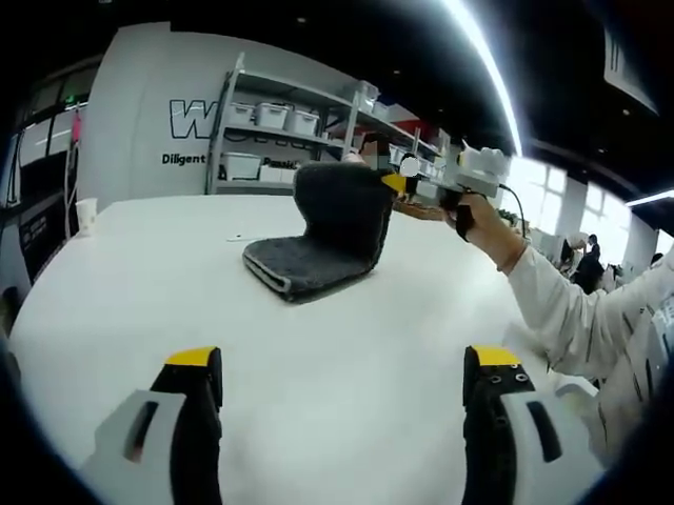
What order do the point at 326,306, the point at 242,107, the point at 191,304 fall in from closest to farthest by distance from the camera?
the point at 191,304, the point at 326,306, the point at 242,107

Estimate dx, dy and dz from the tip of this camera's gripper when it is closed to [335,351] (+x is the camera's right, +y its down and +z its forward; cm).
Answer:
(-0.4, 4.8, 8.3)

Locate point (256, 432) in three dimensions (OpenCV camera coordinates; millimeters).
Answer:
(-59, 125, 108)

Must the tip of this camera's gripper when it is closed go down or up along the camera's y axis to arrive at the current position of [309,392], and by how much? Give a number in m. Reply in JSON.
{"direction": "down", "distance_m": 0.064}

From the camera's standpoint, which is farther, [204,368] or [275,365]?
[275,365]

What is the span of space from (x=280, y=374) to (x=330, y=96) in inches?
106.99

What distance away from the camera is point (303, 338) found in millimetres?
217

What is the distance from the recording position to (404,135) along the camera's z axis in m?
3.23

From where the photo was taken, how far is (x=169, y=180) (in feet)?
5.95

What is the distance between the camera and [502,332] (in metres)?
0.27

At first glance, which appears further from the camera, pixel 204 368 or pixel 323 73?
pixel 323 73

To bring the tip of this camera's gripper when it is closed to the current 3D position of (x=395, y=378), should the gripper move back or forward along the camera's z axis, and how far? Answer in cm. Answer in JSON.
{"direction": "forward", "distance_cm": 5.9}

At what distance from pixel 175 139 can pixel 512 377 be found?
9.190 ft

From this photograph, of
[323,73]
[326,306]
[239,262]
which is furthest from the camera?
[323,73]

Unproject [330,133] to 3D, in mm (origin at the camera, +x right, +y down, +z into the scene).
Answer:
(-170, -1734, 2894)

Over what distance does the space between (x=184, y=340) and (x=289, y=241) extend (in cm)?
27.3

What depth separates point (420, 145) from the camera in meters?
3.80

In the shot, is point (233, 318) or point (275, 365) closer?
point (275, 365)

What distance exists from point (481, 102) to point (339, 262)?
15.138 ft

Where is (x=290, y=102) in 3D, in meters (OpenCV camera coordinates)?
(-0.682, -1.979, 2.392)

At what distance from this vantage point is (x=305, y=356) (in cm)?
19.4

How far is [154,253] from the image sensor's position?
0.30m

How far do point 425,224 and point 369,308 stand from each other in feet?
3.05

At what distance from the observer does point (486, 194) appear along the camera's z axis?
268mm

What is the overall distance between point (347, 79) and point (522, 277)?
12.285 feet

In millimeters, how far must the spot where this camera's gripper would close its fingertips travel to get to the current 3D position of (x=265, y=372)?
91

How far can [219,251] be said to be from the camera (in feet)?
1.19
